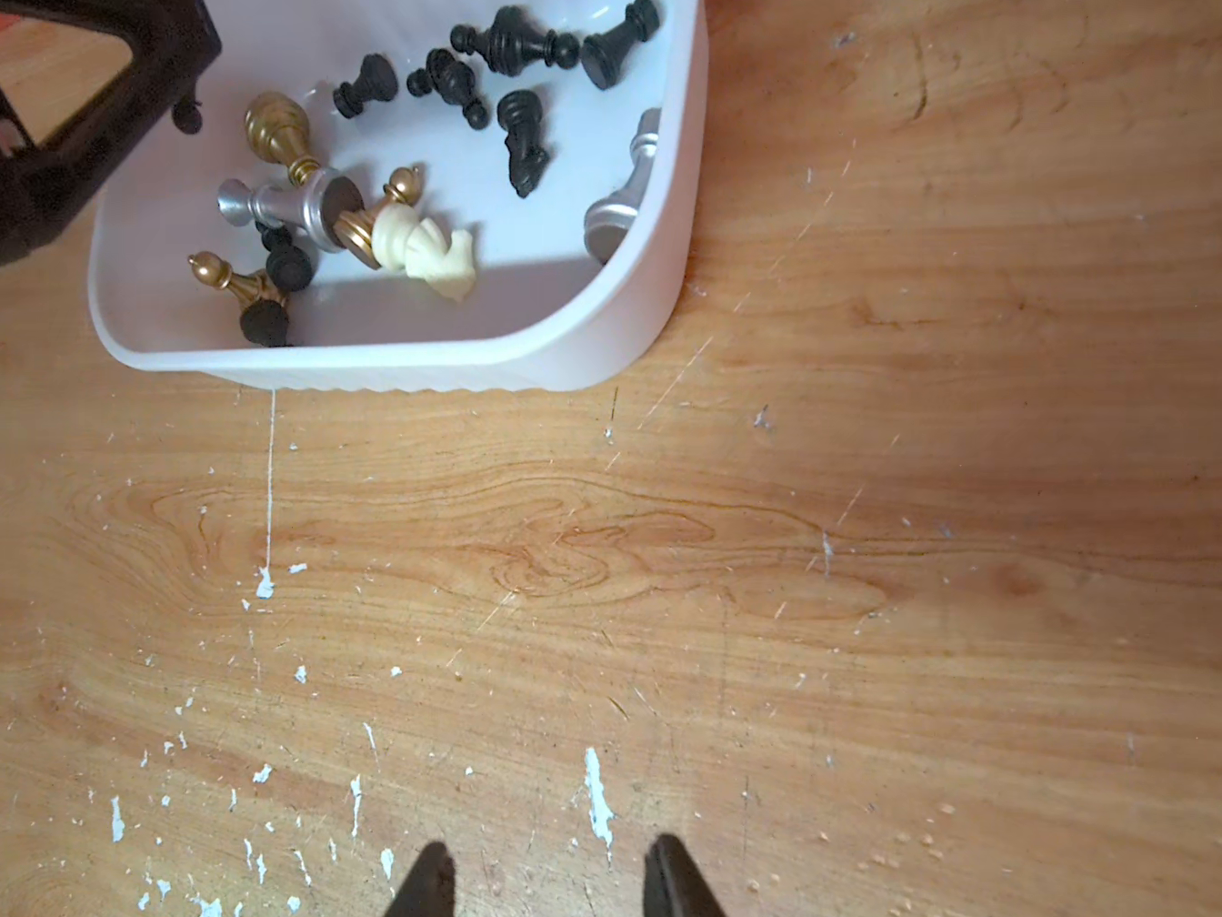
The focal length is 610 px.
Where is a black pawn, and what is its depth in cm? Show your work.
Pixel: (375, 85)
Opposite edges: (332, 99), (394, 71)
Size in the image = sqrt((394 - 332)**2 + (99 - 71)**2) = 68 px
True size ~ 3.2 cm
Distance from the camera = focal length * true size / size in the image = 610 * 3.2 / 68 = 28.7 cm
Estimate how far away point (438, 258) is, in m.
0.243
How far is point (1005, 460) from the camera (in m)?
0.169
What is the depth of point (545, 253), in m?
0.236
